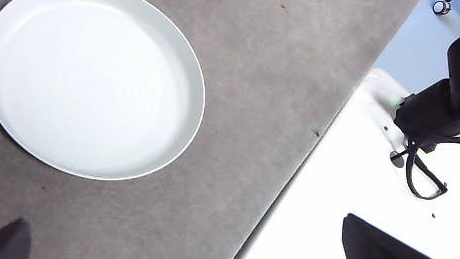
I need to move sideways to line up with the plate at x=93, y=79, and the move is 3 inches to the left.
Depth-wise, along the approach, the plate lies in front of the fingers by 11 inches.
